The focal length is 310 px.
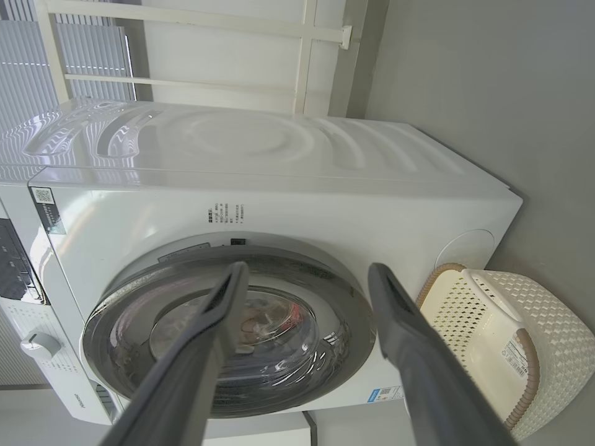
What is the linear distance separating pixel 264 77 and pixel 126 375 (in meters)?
0.994

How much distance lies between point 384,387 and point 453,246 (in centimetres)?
41.1

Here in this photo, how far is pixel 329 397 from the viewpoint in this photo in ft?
2.233

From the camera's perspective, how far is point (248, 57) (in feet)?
3.431

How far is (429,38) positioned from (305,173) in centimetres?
55.3

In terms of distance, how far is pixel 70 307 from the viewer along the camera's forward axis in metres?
0.423

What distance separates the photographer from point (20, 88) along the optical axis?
0.980 m

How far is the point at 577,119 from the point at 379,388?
63.4 cm

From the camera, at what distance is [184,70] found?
1039mm

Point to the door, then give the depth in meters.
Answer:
(348, 323), 0.465 meters

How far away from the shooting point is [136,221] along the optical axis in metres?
0.365

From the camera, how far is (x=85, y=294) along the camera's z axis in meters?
0.414

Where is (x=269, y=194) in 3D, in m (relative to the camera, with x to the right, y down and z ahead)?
(-0.034, -0.035, 0.376)

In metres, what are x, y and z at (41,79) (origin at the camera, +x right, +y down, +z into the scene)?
(-0.856, -0.481, 0.978)

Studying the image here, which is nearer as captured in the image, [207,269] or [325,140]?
[207,269]

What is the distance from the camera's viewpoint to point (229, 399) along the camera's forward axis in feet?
1.947

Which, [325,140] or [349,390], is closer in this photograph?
[325,140]

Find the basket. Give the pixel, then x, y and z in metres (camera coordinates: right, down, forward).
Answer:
(559, 352), at (0.293, 0.145, 0.327)

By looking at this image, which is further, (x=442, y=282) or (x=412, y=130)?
(x=412, y=130)
